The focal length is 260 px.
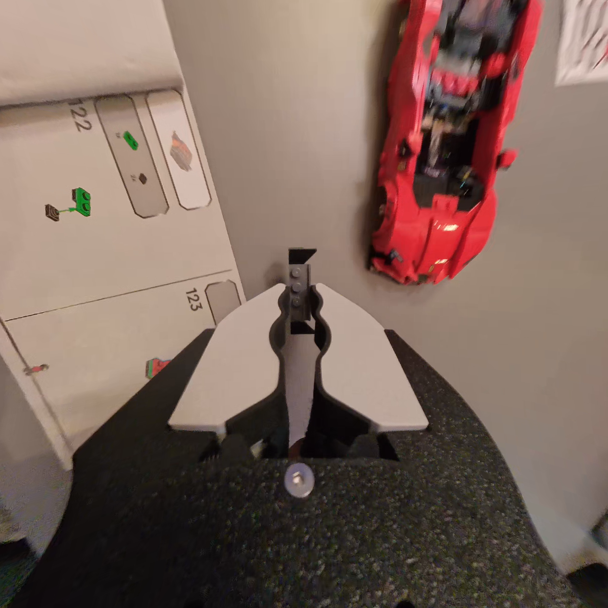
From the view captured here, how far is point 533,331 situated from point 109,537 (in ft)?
0.927

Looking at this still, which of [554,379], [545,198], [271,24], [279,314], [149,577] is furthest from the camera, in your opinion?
[554,379]

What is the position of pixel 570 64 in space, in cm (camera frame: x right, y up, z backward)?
(17.5, 15.7, -16.7)

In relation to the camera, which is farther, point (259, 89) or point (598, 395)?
point (598, 395)

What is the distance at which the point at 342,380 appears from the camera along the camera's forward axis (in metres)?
0.075

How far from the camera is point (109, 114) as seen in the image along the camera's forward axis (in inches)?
4.77

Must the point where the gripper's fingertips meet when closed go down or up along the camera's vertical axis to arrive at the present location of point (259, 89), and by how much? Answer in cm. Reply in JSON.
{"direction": "up", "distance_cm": 10.3}

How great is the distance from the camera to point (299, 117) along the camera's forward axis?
14.0cm

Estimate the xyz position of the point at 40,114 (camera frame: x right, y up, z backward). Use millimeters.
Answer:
(-119, 86, -115)

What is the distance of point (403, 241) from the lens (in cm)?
14.3

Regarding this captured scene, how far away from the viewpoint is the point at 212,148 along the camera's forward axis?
5.30 inches

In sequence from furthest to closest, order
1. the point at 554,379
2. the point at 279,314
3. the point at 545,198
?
the point at 554,379 > the point at 545,198 > the point at 279,314

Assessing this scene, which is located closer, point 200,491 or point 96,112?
point 200,491

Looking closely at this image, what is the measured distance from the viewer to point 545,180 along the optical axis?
18.4cm

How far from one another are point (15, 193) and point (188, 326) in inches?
3.89

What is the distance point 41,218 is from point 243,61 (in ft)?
0.416

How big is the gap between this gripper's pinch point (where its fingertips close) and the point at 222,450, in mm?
98

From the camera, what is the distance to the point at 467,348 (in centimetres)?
20.2

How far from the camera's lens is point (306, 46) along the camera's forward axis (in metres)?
0.134

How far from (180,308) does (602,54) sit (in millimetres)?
318

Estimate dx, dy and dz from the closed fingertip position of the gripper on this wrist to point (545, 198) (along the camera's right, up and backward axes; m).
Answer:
(0.179, 0.069, -0.043)

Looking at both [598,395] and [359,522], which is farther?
[598,395]

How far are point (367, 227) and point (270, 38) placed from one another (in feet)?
0.356

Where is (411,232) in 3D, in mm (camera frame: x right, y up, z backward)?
(60, 40, -141)

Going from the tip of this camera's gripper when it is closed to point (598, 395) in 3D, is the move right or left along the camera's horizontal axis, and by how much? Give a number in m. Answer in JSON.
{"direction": "right", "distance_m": 0.292}

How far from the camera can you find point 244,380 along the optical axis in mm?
75
